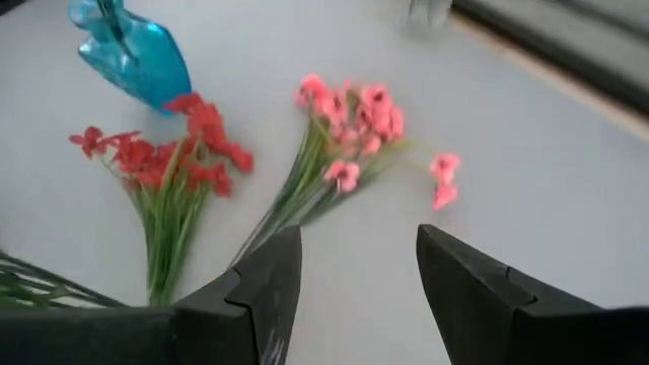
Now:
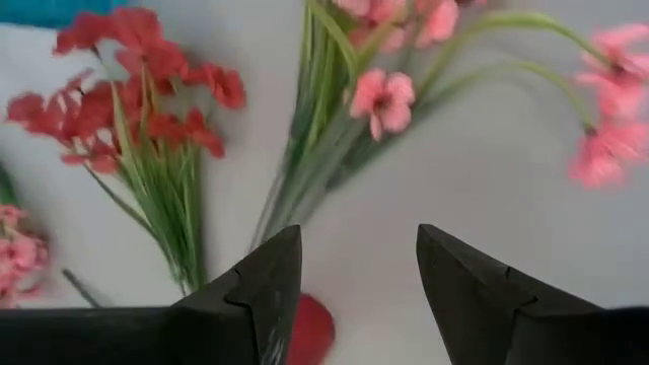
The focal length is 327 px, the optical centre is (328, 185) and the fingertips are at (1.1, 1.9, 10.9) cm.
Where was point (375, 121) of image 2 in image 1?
[339, 182]
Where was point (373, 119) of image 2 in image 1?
[338, 181]
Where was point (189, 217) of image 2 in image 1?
[182, 236]
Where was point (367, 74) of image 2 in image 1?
[336, 160]
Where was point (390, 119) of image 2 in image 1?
[346, 183]
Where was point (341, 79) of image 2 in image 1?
[321, 160]
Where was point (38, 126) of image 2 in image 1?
[92, 151]
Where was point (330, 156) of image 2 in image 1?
[307, 201]
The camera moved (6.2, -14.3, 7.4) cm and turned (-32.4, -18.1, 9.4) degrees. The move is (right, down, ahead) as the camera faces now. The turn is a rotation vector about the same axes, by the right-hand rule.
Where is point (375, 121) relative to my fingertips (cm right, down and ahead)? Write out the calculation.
Same point in image 1: (339, 182)
Lens distortion: small
With the camera's turn undone = (339, 182) rotated by (32.4, 18.1, -9.4) degrees = (444, -49)
Disparity in y = -49 - 121 = -170 px
Pixels from centre = -49 - 185 = -234 px
Depth = (focal length × move down - pixels from centre × move ahead) / disparity = (327 × (-14.3) - (-234) × 7.4) / (-170) = (-4676.1 - (-1731.6)) / (-170) = -2944.5 / (-170) = 17.3 cm
Right of the camera = (x - centre x) × depth / focal length = (375 - 328) × 17.3 / 327 = 2.5 cm
Down from the camera = (y - centre y) × depth / focal length = (121 - 185) × 17.3 / 327 = -3.4 cm
From the fingertips = (right, down, depth) - fingertips = (2.5, -3.4, 17.3) - (1.1, 1.9, 10.9) = (1.4, -5.3, 6.4) cm
If I closed now, would that point be between the fingertips? no
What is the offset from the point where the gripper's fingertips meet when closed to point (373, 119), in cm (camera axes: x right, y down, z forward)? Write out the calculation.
Same point in image 1: (338, 181)
Lens distortion: small
With the camera's turn undone = (338, 181) rotated by (32.4, 18.1, -9.4) degrees = (443, -50)
Disparity in y = -50 - 119 = -169 px
Pixels from centre = -50 - 185 = -235 px
Depth = (focal length × move down - pixels from centre × move ahead) / disparity = (327 × (-14.3) - (-235) × 7.4) / (-169) = (-4676.1 - (-1739)) / (-169) = -2937.1 / (-169) = 17.4 cm
Right of the camera = (x - centre x) × depth / focal length = (373 - 328) × 17.4 / 327 = 2.4 cm
Down from the camera = (y - centre y) × depth / focal length = (119 - 185) × 17.4 / 327 = -3.5 cm
From the fingertips = (right, down, depth) - fingertips = (2.4, -3.5, 17.4) - (1.1, 1.9, 10.9) = (1.3, -5.4, 6.5) cm
If I closed now, would that point be between the fingertips? no
